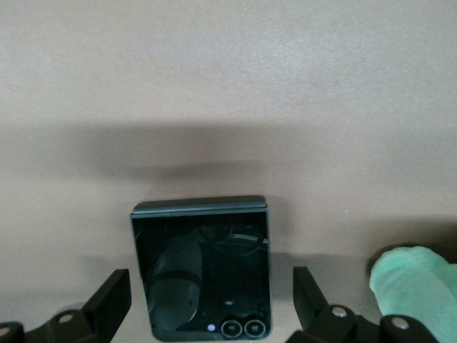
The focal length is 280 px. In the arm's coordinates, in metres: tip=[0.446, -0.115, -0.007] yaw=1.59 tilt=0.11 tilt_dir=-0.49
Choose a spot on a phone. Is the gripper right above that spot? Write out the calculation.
Phone: at (202, 269)
Where the gripper would land: (212, 273)
Gap right in the picture ~ -0.003 m
Gap up in the picture ~ 0.014 m
Picture right, in the arm's axes = (cos(yaw), sin(yaw)) = (cos(1.59), sin(1.59)) = (-0.019, 1.000)
Picture up, in the arm's axes = (-sin(yaw), cos(yaw)) = (-1.000, -0.019)
Move = gap right * picture right + gap up * picture up = -0.003 * (-0.019, 1.000) + 0.014 * (-1.000, -0.019) = (-0.014, -0.003) m
Target = tip + move = (0.446, -0.115) + (-0.014, -0.003) = (0.432, -0.118) m
Distance to move = sqrt((-0.014)**2 + (-0.003)**2) = 0.014 m
Lined up (within 0.02 m)? 0.014 < 0.02, so yes
